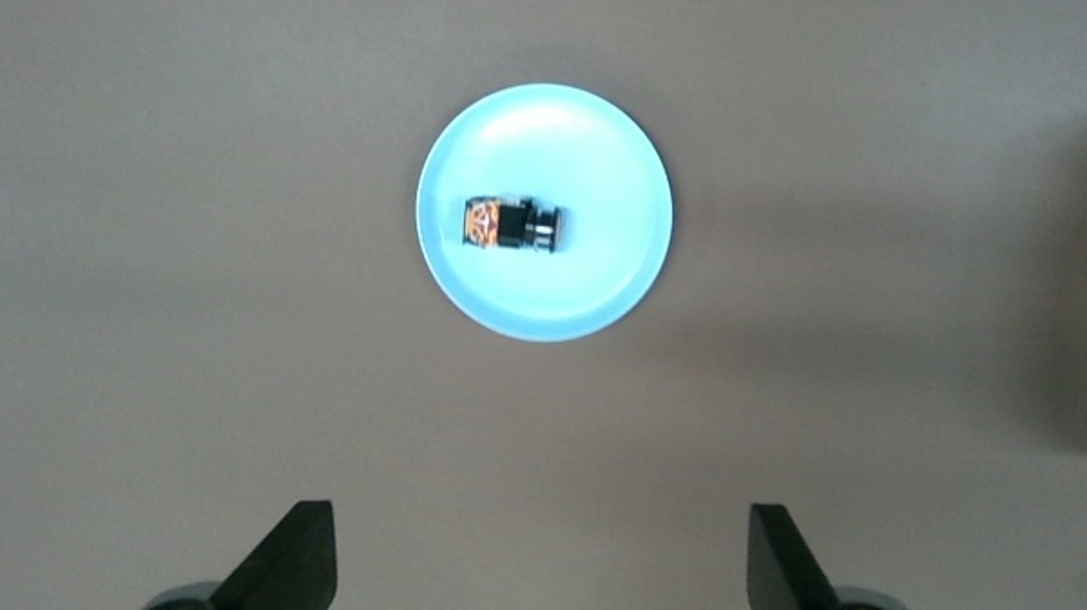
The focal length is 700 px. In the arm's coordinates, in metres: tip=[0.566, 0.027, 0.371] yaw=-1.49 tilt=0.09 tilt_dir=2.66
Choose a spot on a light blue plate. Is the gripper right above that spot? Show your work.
Light blue plate: at (549, 143)
Going straight down, the gripper lands at: (595, 280)
Gap right in the image ≈ -0.031 m
Gap up in the image ≈ 0.101 m
Image right, in the arm's axes = (cos(yaw), sin(yaw)) = (cos(-1.49), sin(-1.49)) = (0.081, -0.997)
Image up, in the arm's axes = (-sin(yaw), cos(yaw)) = (0.997, 0.081)
Move = gap right × image right + gap up × image up = -0.031 × (0.081, -0.997) + 0.101 × (0.997, 0.081) = (0.098, 0.039) m
Goal = tip + move = (0.566, 0.027) + (0.098, 0.039) = (0.664, 0.066) m
Length of the move = √(0.098² + 0.039²) = 0.105 m
Lined up (within 0.02 m)? 0.105 ≥ 0.02, so no
